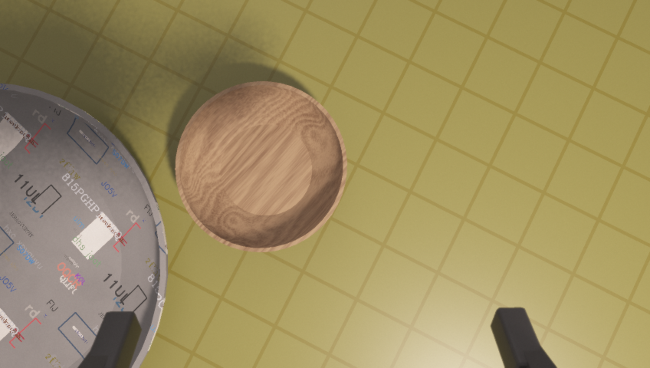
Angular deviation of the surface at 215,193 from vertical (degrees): 51
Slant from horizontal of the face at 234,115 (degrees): 43
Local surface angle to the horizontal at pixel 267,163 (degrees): 0
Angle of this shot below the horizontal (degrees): 85
